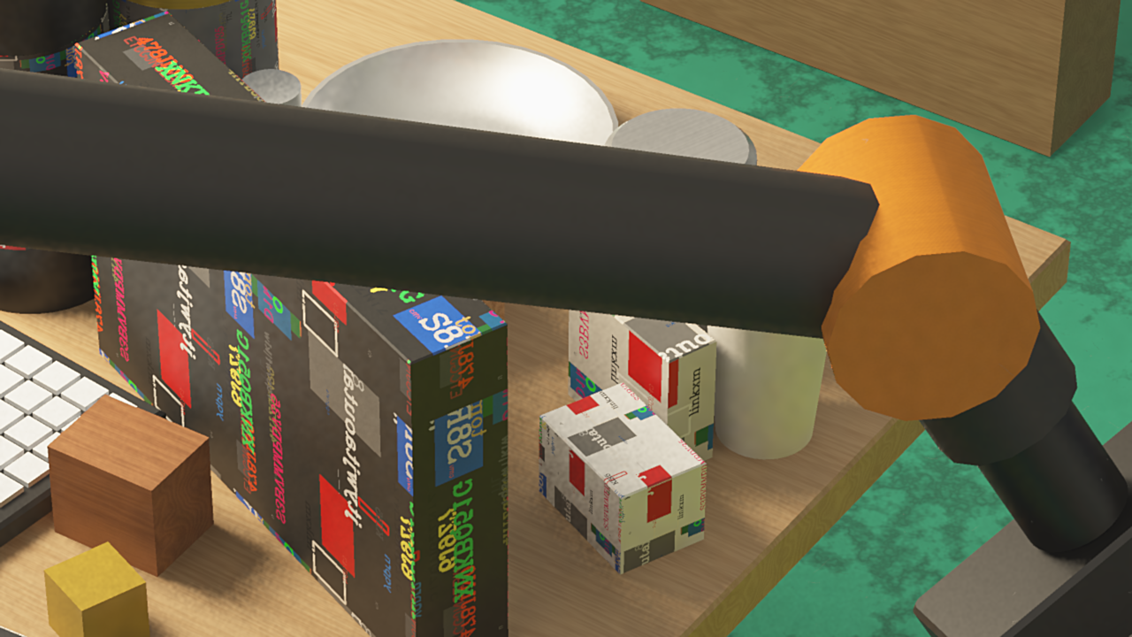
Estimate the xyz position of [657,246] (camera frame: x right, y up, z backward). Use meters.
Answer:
(0.030, 0.023, -1.347)

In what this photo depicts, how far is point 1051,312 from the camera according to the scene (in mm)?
3277

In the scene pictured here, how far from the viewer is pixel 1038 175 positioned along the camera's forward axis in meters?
3.421

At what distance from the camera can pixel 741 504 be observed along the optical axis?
1953 mm

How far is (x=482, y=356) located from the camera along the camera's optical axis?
1764 millimetres

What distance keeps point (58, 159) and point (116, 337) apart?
2.415 ft

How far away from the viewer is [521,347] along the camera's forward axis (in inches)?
80.52

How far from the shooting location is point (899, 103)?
11.486 ft

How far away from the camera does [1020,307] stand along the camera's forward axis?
1.374 meters

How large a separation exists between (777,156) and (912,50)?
4.292ft

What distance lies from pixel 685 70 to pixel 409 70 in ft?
4.453

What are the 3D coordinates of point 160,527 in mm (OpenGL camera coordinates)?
(-185, -95, -1896)

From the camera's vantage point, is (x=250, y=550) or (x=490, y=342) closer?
(x=490, y=342)

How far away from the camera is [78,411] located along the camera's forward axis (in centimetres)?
197.7

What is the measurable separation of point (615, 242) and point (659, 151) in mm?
648

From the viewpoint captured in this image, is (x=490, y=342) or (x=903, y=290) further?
(x=490, y=342)

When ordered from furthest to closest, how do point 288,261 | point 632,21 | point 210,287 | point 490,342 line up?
point 632,21
point 210,287
point 490,342
point 288,261
